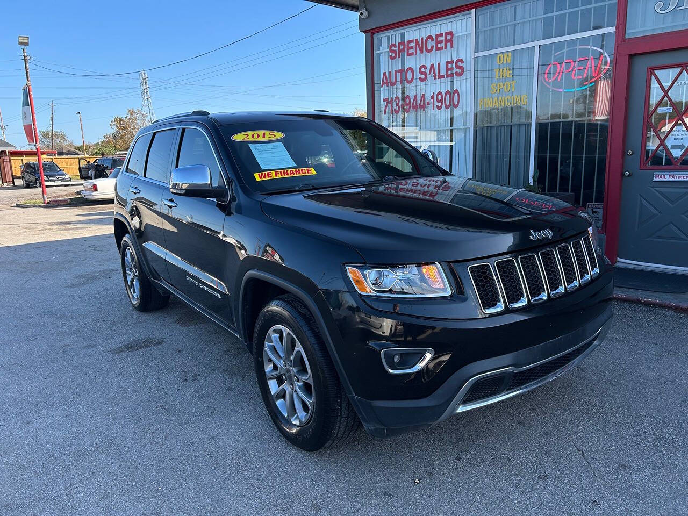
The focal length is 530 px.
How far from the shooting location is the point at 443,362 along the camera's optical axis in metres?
2.32

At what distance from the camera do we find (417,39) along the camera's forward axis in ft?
27.0

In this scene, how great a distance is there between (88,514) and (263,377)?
1.09 metres

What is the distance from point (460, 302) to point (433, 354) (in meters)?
0.26

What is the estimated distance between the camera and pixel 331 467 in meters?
2.80

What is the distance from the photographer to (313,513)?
246cm

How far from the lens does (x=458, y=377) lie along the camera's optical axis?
2.34 meters

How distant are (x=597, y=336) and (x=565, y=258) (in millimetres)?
509

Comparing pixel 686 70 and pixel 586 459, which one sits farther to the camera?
pixel 686 70

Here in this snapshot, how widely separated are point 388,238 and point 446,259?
0.28m

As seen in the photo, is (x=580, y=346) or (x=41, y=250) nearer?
(x=580, y=346)

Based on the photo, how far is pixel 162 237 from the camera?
4.43 meters

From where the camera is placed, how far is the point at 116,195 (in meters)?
5.67

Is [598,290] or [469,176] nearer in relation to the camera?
[598,290]

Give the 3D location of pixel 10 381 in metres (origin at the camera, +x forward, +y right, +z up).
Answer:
(4.06, -2.56, -0.95)

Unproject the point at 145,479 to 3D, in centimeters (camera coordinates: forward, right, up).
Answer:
(277, -104, -116)

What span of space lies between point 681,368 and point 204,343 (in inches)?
146

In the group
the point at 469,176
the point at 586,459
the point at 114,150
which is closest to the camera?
the point at 586,459

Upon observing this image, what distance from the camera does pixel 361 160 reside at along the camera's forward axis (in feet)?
12.8

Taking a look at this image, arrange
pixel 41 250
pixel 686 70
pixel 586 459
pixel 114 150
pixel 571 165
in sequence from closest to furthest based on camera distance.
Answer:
pixel 586 459 < pixel 686 70 < pixel 571 165 < pixel 41 250 < pixel 114 150

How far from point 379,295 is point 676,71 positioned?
5170 mm

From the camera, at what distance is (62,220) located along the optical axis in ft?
49.7

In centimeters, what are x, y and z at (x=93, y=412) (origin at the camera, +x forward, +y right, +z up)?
(351, -166, -103)
